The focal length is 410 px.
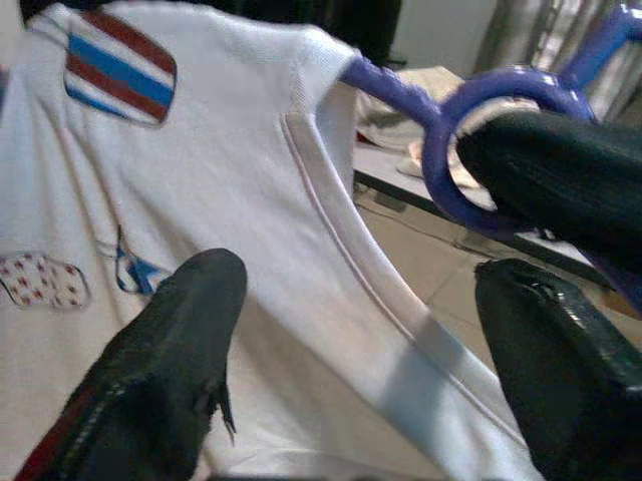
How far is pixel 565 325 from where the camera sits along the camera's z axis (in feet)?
0.220

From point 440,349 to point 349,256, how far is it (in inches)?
1.78

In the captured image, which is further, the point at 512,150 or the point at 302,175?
the point at 302,175

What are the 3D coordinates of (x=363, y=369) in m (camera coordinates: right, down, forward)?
(0.016, 0.046, 0.147)

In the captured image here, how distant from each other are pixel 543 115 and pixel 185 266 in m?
0.088

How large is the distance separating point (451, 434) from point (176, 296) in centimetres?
10.6

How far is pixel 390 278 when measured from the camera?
5.64 inches

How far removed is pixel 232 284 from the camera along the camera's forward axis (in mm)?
95

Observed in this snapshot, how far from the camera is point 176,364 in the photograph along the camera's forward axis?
0.213ft

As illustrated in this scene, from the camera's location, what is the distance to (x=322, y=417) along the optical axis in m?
0.179

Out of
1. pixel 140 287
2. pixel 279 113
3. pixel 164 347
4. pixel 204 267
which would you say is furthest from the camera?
pixel 140 287

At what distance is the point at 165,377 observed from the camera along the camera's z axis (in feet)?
0.204

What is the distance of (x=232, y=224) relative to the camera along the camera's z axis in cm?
17.1

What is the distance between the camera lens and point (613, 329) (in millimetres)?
66

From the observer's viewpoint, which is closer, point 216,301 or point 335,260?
point 216,301

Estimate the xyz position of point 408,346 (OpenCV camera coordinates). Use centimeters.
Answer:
(3.2, 3.7, 14.3)

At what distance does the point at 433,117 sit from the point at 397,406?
9.7 centimetres

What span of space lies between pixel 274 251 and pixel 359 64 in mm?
74

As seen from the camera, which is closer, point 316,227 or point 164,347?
point 164,347

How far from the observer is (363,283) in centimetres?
14.6

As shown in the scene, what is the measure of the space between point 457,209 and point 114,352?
0.093 m

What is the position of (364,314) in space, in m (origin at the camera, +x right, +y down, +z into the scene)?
(0.016, 0.026, 0.148)

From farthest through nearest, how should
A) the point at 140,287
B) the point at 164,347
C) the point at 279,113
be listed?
the point at 140,287 > the point at 279,113 > the point at 164,347
